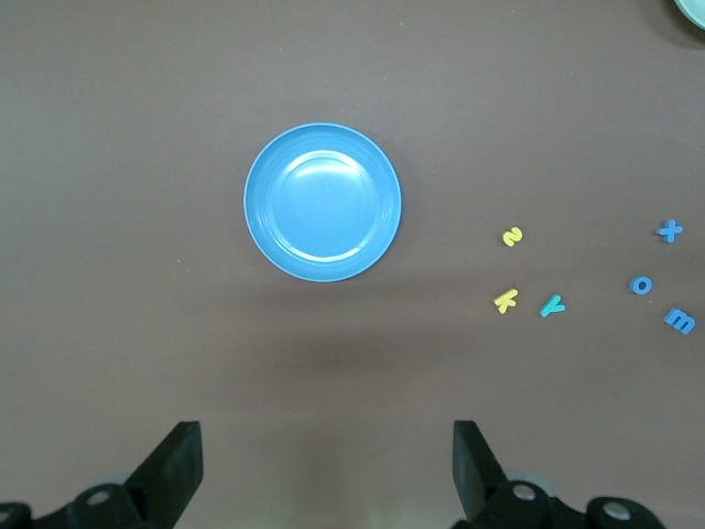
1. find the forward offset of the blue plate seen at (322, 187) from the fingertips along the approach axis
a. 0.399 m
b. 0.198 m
a
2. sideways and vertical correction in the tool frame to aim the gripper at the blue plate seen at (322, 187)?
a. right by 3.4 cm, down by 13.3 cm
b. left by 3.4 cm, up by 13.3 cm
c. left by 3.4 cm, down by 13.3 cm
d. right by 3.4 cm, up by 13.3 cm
b
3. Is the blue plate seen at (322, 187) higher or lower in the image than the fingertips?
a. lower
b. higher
b
